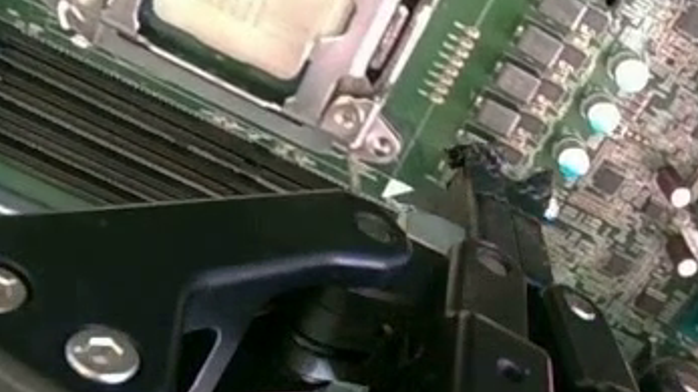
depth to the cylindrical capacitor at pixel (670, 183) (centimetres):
20.7
